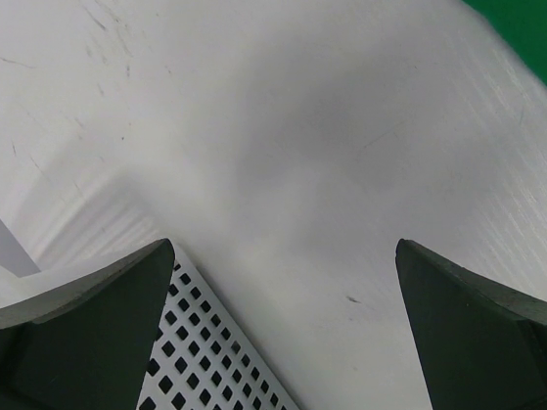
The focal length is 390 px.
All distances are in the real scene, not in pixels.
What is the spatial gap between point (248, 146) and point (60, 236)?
0.227 m

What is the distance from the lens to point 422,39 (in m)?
0.136

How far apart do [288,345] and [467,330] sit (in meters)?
0.170

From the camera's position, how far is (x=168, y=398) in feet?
0.591

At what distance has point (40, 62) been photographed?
0.818 feet

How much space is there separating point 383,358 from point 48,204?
28.3 cm

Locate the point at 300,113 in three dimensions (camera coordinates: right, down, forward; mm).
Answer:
(12, -41, 173)

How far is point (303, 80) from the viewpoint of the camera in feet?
0.542

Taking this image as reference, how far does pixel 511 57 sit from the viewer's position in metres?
0.125

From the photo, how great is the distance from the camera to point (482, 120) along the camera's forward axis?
0.449 feet

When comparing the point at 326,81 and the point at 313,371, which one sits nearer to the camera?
the point at 326,81

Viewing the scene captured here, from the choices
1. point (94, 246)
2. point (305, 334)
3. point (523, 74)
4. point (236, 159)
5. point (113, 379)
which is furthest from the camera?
point (94, 246)

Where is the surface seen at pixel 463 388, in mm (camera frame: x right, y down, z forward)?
(47, 45, 92)

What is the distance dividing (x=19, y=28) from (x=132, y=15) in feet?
0.337

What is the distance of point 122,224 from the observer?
279 mm

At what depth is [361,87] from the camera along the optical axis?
0.154 m

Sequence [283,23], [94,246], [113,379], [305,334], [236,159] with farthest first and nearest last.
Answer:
[94,246], [305,334], [236,159], [283,23], [113,379]

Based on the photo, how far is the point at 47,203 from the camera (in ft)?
1.052

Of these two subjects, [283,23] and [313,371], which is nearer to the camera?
[283,23]

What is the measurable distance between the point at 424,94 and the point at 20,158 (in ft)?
1.020

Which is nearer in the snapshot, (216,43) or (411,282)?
(411,282)

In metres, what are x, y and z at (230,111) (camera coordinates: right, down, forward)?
(-0.021, -0.047, 0.191)

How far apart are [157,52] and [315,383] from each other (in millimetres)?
217
